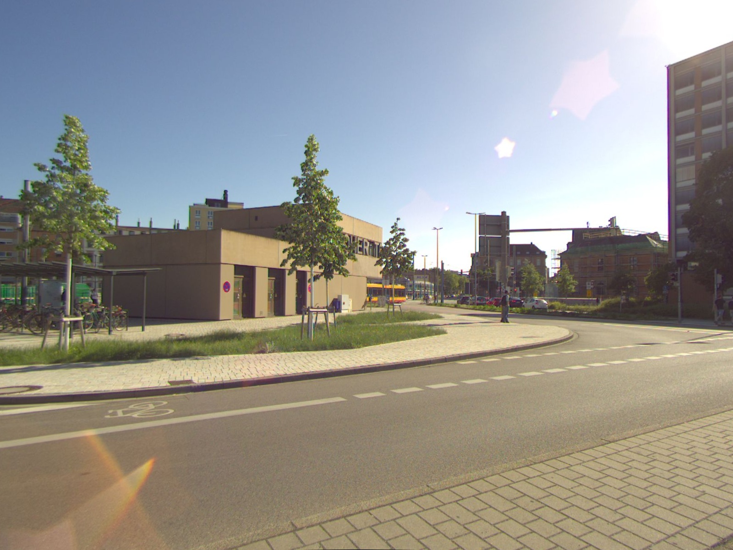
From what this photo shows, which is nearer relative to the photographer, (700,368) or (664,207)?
(700,368)

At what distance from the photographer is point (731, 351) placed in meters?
10.8

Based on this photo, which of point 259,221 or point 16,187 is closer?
point 16,187

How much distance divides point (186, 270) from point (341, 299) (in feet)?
43.9

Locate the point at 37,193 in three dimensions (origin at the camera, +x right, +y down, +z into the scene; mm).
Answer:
(-7962, -1887, 10867)

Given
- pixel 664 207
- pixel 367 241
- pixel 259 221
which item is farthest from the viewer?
pixel 664 207

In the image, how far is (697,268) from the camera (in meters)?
42.7

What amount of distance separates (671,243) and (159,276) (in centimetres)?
7798

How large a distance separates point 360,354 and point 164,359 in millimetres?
4304

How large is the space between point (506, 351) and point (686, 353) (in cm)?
401

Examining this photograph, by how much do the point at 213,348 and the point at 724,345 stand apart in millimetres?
13654

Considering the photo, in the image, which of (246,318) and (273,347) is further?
(246,318)

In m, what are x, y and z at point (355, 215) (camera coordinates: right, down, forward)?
(-0.96, -4.86, 38.25)

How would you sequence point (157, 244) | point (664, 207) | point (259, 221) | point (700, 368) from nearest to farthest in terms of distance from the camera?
point (700, 368) < point (157, 244) < point (259, 221) < point (664, 207)

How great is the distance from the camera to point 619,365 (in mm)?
8885

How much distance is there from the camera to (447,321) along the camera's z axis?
22.3 m

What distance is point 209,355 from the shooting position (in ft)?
33.5

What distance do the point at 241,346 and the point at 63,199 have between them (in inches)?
212

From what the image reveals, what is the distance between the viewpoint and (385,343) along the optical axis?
12.5 m

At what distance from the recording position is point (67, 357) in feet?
33.9

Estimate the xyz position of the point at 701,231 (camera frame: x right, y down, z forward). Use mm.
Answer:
(35405, -4388, 47993)

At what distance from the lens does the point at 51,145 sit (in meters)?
11.1

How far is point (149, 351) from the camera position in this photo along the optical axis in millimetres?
10864
